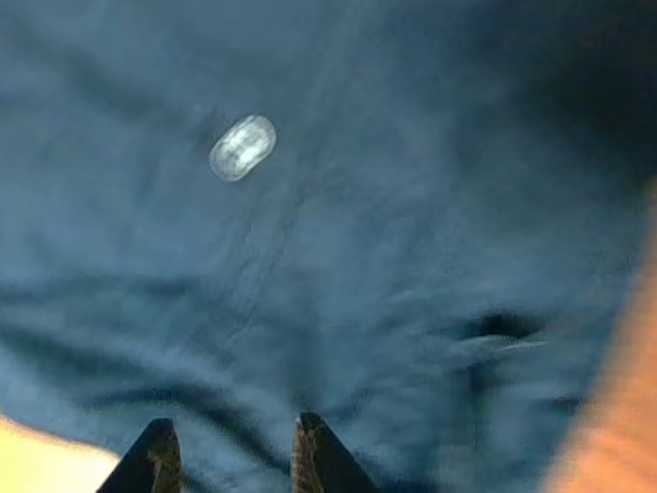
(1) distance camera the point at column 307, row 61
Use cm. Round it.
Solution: 22 cm.
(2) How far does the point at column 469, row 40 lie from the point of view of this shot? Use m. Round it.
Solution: 0.20 m.
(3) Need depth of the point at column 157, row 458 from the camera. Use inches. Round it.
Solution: 3 in.
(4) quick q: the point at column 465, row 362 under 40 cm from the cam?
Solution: Yes.
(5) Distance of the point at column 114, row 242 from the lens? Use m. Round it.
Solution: 0.25 m.
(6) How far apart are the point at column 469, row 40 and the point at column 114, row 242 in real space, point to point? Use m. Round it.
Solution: 0.16 m.
